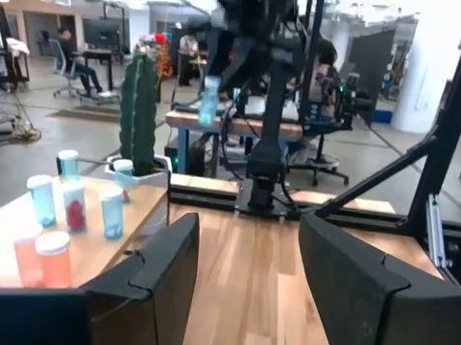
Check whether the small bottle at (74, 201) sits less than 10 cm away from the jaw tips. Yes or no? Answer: no
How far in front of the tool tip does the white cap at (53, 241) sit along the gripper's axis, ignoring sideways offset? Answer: 13.7 cm
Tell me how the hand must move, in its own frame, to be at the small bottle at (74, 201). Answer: 19.6 cm left, 10.4 cm down, 24.6 cm forward
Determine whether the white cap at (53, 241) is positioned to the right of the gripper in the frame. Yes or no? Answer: no
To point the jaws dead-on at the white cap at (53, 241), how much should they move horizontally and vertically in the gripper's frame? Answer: 16.2 cm left, 9.1 cm down
